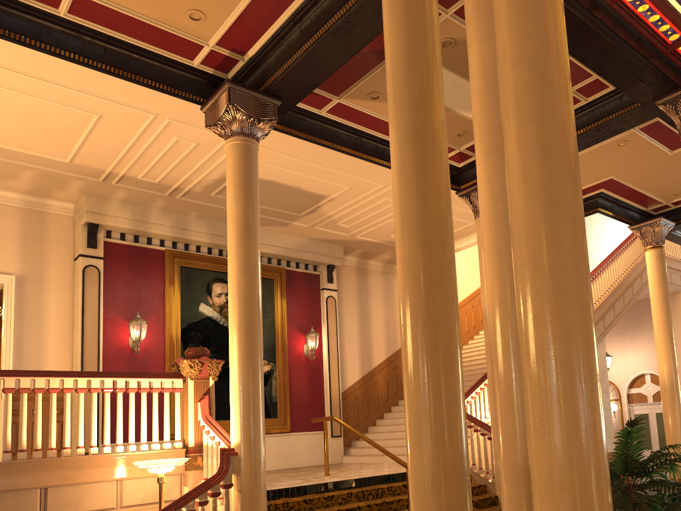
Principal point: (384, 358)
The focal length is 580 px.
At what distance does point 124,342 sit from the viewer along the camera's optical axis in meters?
9.91

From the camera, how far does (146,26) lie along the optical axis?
18.5 feet

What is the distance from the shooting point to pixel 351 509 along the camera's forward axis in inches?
284

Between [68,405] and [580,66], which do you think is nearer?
[68,405]

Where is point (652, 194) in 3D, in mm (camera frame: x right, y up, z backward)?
(4943, 3063, -10808)

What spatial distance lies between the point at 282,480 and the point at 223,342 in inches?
149

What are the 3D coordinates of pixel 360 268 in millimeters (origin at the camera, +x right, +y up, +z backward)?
(-642, 2180, -13997)

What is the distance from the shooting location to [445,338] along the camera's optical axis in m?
3.22

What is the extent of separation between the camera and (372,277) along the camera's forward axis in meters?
14.2

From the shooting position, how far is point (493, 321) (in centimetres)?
387

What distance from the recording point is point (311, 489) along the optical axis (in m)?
7.54

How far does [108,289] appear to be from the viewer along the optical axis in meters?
9.86

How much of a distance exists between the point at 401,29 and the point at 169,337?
320 inches

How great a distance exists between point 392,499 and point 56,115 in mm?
6531

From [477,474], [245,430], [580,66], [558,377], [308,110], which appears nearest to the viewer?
[558,377]

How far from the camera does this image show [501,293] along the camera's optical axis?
3827 mm

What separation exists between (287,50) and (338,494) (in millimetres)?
5144

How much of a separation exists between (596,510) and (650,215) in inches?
431

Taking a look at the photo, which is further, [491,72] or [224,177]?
[224,177]

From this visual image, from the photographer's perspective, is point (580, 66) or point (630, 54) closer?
point (630, 54)

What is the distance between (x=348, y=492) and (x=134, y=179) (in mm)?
5946

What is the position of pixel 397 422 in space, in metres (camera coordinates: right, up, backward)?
(0.28, -1.44, -13.12)

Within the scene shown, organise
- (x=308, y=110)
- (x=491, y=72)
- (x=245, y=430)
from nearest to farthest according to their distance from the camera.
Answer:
(x=491, y=72), (x=245, y=430), (x=308, y=110)
